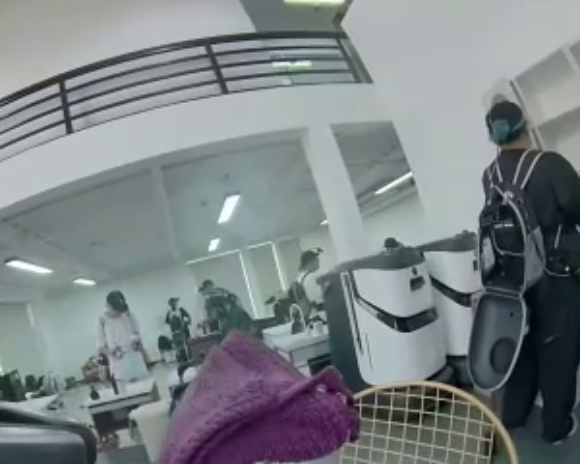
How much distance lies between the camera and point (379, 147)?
4587mm

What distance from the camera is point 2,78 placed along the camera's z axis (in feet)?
7.113

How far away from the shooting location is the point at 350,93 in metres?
3.150

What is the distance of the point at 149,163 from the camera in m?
2.437

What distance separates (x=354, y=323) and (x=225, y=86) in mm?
2451

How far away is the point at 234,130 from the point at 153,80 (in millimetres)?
988

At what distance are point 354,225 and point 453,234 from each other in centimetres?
90.5

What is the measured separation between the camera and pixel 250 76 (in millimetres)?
3022

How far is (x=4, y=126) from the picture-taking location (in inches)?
83.07

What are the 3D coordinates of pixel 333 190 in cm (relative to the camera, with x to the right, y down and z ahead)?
(39.0, -37.4, 284.2)

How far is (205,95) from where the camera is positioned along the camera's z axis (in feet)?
9.135

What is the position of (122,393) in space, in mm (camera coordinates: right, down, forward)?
(-1335, 1296, 1885)

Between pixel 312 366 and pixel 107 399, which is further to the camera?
pixel 312 366

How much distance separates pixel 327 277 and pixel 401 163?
349.5cm

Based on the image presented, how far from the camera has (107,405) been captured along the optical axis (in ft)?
5.727

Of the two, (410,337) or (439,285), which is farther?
(439,285)

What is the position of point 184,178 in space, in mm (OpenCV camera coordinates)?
(-1205, -676, 3453)

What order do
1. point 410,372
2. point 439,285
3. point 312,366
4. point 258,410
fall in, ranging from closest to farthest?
point 258,410, point 410,372, point 439,285, point 312,366

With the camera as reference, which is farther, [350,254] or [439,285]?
[350,254]

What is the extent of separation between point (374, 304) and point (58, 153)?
2.730m

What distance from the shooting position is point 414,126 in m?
2.993

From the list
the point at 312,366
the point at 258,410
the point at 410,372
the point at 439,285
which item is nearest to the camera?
the point at 258,410

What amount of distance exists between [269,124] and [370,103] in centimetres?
116.2
